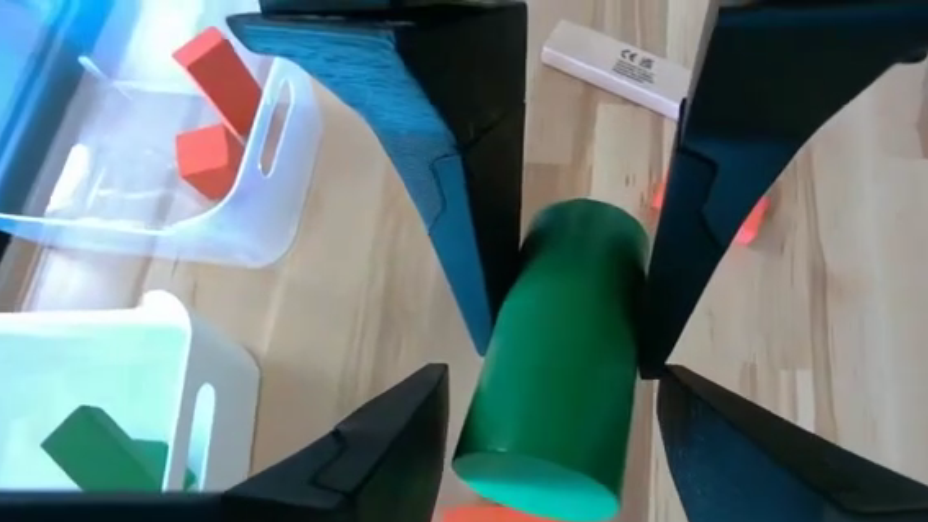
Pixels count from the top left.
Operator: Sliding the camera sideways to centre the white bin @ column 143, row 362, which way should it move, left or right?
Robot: left
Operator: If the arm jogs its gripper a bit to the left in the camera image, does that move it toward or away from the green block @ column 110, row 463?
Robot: toward
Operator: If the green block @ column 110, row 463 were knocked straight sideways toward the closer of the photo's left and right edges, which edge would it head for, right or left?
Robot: left
